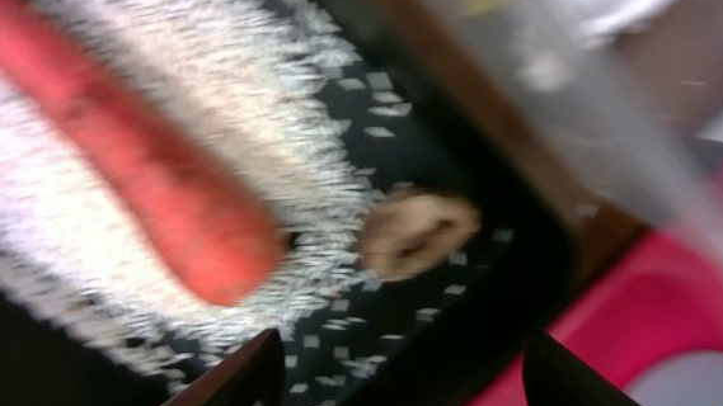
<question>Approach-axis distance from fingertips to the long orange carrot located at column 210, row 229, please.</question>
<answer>4.3 centimeters.</answer>
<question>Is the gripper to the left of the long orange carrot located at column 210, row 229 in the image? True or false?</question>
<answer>False.</answer>
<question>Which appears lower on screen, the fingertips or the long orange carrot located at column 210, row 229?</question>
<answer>The fingertips.</answer>
